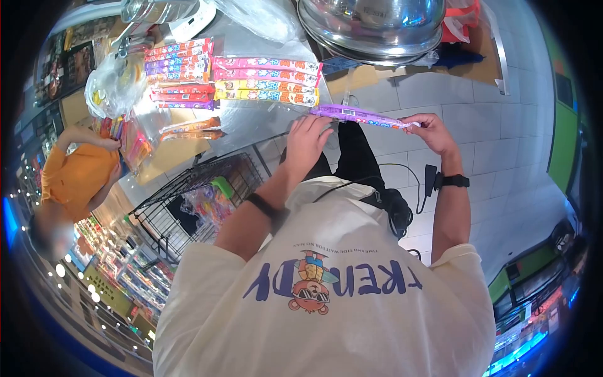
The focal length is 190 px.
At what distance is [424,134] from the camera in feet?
1.205

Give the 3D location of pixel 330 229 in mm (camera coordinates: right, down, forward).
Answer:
(51, 65, 318)

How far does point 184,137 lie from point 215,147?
0.412 feet

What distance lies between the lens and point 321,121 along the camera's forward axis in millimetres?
397

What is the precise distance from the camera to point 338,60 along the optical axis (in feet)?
1.397

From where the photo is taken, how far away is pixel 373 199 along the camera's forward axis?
0.455 metres

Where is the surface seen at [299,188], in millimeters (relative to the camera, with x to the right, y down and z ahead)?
(-1, -7, 541)

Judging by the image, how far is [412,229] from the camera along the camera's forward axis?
1.837 meters

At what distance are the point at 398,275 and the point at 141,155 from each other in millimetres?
1000

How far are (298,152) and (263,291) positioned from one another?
0.919ft

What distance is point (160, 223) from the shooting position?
0.990m

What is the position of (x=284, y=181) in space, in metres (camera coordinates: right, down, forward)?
(-0.033, -0.018, 0.407)

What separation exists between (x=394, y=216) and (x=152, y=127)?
88.9 centimetres

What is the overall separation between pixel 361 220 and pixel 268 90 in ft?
1.184

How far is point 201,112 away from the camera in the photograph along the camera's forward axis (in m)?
0.511

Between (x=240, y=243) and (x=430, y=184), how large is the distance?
420 mm

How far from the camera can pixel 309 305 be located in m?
0.195

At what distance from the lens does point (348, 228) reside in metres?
0.335
